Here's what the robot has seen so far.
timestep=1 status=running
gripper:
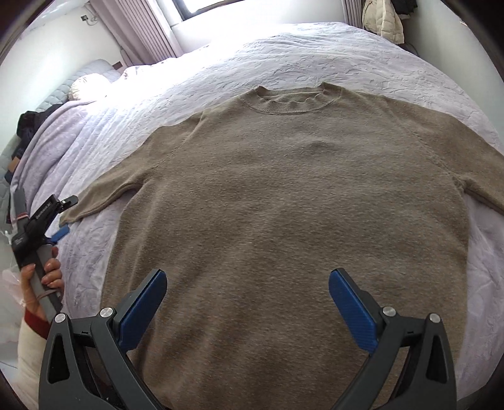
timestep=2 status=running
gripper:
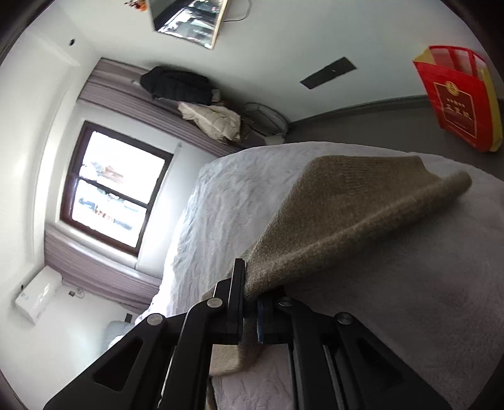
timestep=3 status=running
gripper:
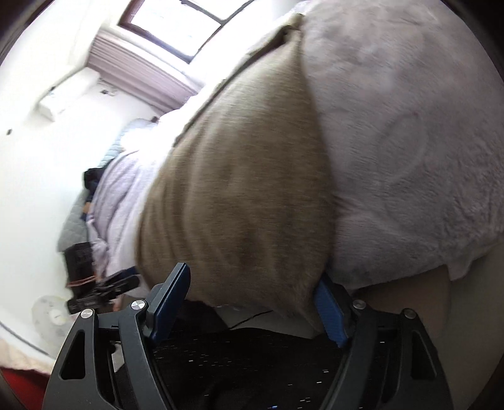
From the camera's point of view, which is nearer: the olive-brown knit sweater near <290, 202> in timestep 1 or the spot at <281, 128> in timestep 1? olive-brown knit sweater near <290, 202> in timestep 1
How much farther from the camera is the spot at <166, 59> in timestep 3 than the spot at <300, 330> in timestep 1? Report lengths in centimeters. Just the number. 139.0
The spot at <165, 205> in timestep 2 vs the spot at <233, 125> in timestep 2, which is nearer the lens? spot at <233, 125> in timestep 2
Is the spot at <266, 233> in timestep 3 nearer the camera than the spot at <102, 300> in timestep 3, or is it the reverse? spot at <266, 233> in timestep 3
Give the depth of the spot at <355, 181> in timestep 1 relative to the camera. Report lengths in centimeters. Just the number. 15.1
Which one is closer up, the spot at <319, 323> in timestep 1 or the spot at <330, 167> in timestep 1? spot at <319, 323> in timestep 1
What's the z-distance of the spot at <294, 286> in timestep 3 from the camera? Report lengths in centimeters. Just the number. 9.7
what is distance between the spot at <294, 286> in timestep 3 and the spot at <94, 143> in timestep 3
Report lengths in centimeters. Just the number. 217.3
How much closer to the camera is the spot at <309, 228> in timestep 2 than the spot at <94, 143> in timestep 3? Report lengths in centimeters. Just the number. 129.2
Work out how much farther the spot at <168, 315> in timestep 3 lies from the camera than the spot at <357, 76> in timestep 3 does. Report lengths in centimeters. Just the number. 2.2
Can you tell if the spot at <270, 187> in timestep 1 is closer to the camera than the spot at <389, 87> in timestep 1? Yes
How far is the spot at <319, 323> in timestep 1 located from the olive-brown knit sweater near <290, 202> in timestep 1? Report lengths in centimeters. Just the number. 10.0
